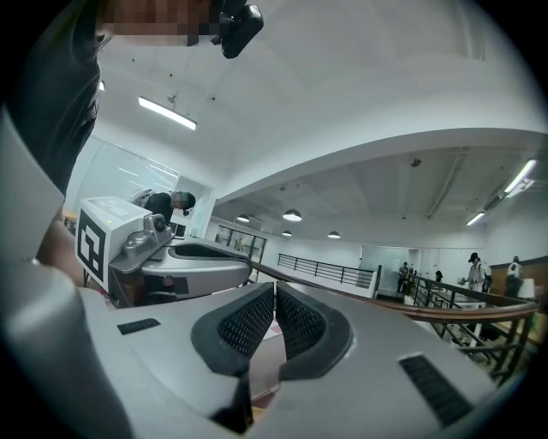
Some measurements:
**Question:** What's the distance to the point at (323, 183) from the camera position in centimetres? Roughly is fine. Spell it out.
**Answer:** Three hundred sixty-nine centimetres.

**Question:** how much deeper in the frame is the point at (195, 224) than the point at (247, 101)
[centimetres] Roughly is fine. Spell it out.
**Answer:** One hundred forty-one centimetres.

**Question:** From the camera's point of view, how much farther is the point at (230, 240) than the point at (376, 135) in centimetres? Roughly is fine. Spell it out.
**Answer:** Six hundred twenty-one centimetres.

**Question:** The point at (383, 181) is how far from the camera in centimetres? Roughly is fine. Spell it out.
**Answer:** Two hundred eighty-four centimetres.

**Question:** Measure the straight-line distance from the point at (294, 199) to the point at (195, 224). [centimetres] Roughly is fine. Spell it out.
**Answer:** Three hundred fifty-nine centimetres.

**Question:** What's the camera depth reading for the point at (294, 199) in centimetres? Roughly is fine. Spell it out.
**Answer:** Four hundred ninety-six centimetres.

